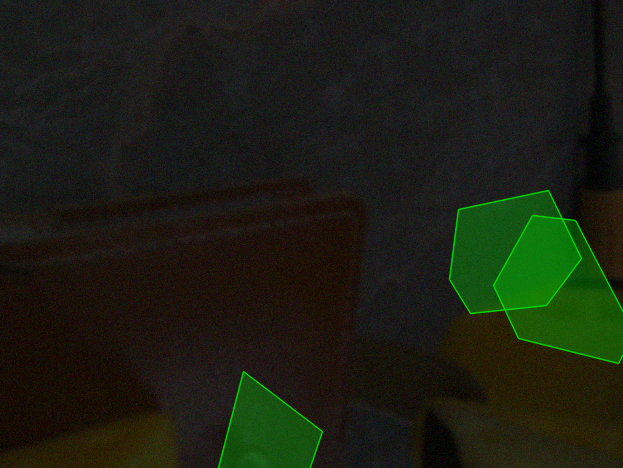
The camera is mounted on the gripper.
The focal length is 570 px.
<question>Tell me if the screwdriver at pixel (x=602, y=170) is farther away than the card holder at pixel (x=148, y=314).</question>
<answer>yes</answer>
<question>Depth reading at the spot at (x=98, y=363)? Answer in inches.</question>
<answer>It's about 3.3 inches away.</answer>
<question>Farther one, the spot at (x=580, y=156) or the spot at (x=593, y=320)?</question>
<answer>The spot at (x=580, y=156).</answer>
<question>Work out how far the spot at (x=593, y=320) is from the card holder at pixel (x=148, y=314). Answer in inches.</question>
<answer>Close to 4.3 inches.</answer>
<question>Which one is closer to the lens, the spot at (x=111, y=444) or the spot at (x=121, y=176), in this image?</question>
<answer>Looks like the spot at (x=111, y=444).</answer>
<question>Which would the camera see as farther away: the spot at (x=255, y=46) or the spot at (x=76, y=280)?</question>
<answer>The spot at (x=255, y=46) is the more distant one.</answer>
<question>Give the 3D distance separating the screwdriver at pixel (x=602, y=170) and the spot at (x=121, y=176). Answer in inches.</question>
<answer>That's roughly 8.8 inches.</answer>
